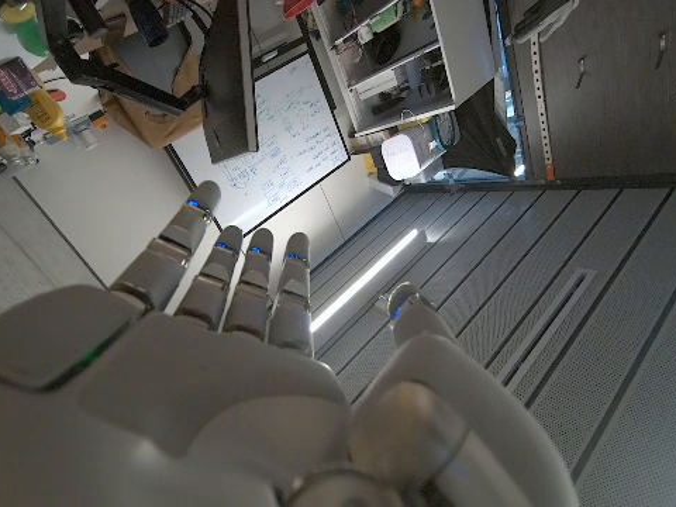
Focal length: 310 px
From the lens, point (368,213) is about 3.09 m away.
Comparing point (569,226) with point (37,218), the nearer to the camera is point (37,218).
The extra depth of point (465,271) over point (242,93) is 1.33 m.
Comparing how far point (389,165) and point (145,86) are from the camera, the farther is point (389,165).
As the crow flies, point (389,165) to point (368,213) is 0.73 m.
